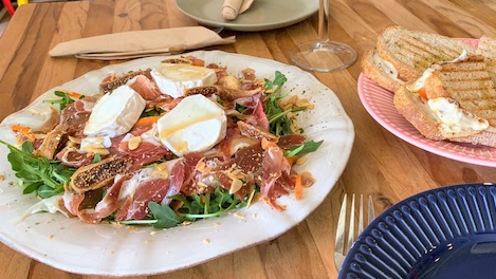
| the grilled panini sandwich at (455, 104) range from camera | 621 millimeters. |
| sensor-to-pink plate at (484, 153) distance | 605 millimeters. |
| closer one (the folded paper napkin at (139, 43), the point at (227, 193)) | The point at (227, 193). |
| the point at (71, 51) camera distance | 806 millimeters. |
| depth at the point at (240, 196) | 551 millimeters. |
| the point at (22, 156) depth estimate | 575 millimeters. |
